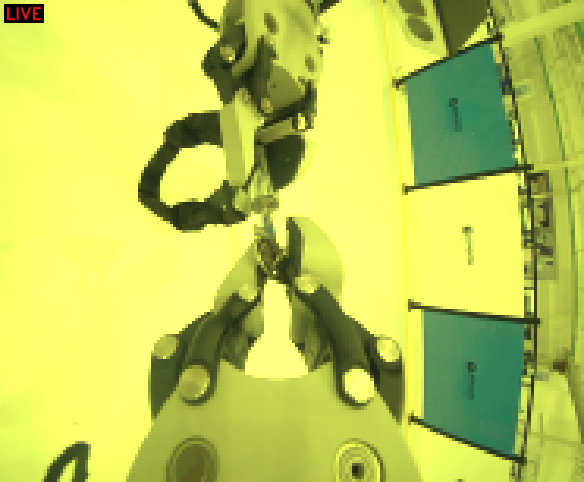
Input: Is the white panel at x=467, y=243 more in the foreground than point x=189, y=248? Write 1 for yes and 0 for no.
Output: 0
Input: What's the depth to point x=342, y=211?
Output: 5.8 ft
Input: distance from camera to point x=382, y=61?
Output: 8.8 ft
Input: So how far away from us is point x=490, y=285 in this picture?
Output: 7.8 ft
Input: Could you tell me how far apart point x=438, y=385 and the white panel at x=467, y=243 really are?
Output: 6.0 ft
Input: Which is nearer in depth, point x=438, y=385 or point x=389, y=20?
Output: point x=438, y=385
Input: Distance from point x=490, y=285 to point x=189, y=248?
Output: 10.8 ft
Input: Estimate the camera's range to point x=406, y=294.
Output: 8.7 ft
